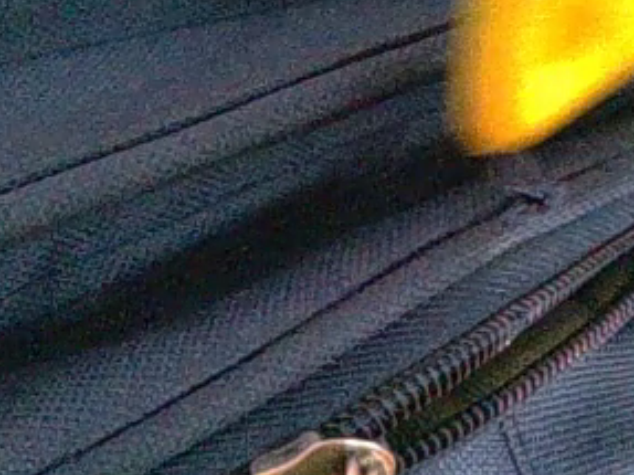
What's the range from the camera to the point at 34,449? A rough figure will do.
84 millimetres

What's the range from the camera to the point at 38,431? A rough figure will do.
85 millimetres

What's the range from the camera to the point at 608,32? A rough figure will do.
73 millimetres

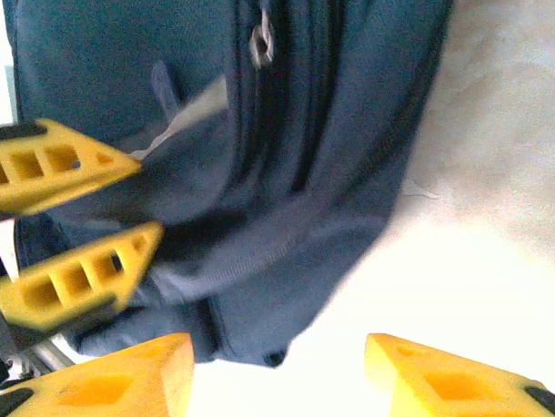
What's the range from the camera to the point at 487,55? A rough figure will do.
127 millimetres

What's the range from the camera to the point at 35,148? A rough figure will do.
133 millimetres

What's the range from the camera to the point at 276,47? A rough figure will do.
122 millimetres

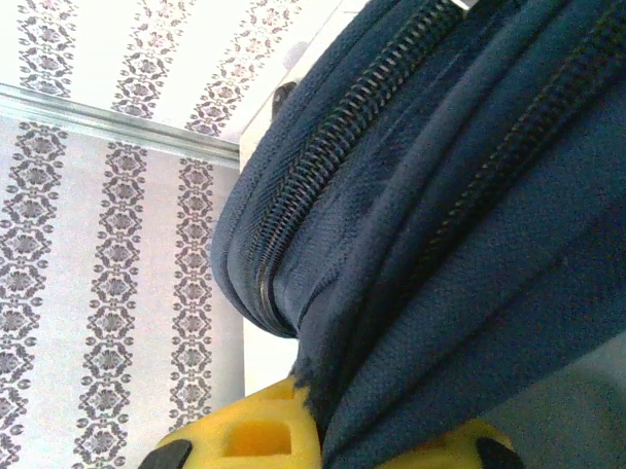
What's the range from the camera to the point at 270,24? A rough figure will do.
600 millimetres

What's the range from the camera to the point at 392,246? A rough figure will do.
63 millimetres

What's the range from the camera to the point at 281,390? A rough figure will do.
81 millimetres

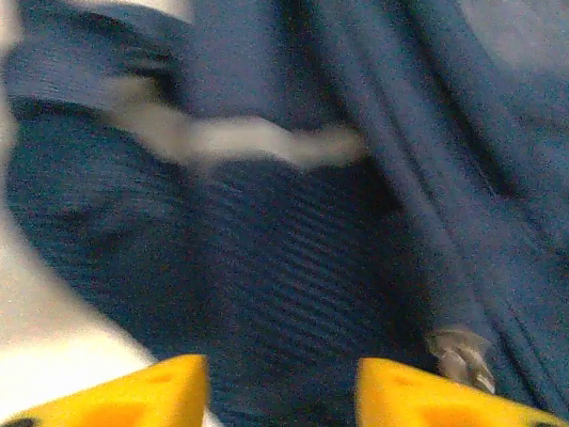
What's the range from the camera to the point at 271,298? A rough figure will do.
119 millimetres

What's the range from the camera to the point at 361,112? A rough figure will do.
141 millimetres

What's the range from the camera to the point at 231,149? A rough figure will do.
124 millimetres

